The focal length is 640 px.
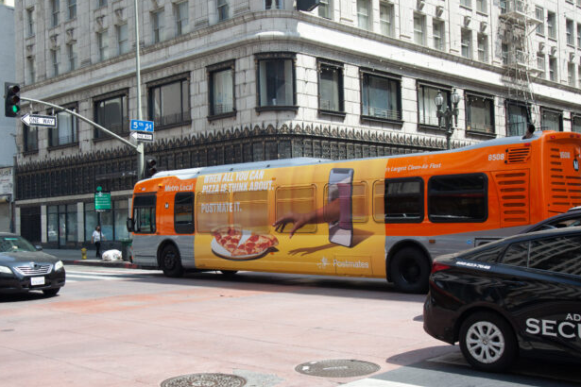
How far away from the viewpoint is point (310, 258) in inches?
640

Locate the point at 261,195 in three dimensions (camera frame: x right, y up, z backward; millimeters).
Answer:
(-809, -64, -17544)

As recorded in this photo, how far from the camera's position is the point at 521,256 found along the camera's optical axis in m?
6.81

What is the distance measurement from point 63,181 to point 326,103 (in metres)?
18.5

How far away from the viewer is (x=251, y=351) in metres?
8.25

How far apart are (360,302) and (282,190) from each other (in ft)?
15.5

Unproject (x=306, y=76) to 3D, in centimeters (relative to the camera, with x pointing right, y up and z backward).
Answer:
(69, 508, -2777)

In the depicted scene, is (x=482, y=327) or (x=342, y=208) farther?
(x=342, y=208)

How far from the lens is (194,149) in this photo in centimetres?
3007

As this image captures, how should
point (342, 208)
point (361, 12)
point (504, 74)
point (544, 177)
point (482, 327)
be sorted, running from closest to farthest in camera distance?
1. point (482, 327)
2. point (544, 177)
3. point (342, 208)
4. point (361, 12)
5. point (504, 74)

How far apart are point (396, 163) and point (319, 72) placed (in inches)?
564

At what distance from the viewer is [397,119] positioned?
32.0m

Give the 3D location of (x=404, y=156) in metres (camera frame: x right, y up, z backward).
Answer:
(2.66, 0.87, -15.01)

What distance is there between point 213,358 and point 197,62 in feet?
78.4

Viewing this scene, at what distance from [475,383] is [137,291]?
446 inches

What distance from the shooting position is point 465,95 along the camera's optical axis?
3584cm

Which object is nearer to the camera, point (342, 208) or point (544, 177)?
point (544, 177)

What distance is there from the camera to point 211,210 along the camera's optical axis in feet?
62.0

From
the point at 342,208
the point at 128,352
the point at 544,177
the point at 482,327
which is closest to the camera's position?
the point at 482,327

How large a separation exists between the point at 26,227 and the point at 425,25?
28.0m

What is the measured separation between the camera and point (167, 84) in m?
31.9

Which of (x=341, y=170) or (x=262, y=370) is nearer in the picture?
(x=262, y=370)

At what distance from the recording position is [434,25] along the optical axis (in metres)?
34.7
